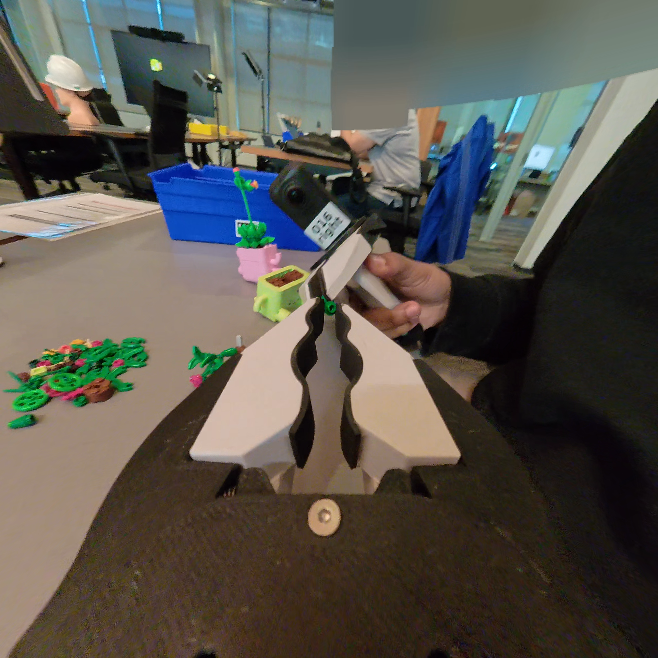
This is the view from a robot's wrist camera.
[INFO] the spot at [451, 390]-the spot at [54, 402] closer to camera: The spot at [451, 390]
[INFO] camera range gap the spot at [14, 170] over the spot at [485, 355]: 143 cm
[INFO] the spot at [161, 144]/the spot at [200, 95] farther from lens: The spot at [200, 95]
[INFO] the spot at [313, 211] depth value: 27 cm
